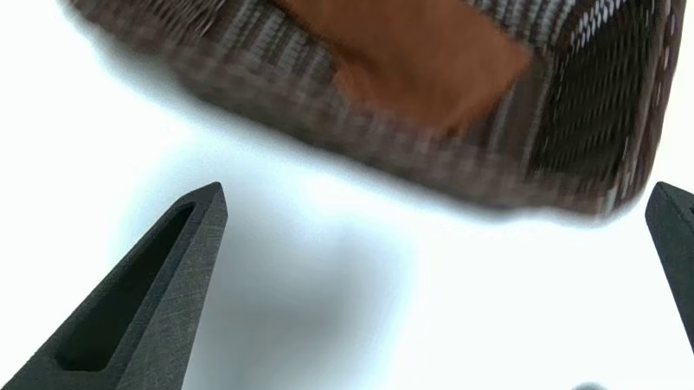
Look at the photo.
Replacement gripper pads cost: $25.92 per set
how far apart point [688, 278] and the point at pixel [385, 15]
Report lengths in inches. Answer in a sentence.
They're about 11.1 inches apart.

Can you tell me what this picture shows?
A dark brown woven basket with a flat orange-brown item in it sits on a bright white surface, seen between two dark gripper fingers.

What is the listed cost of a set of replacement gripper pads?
$25.92 per set

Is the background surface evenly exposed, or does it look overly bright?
Overly bright, nearly washed out

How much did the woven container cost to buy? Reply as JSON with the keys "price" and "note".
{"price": null, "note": "The photo can't show what it cost."}

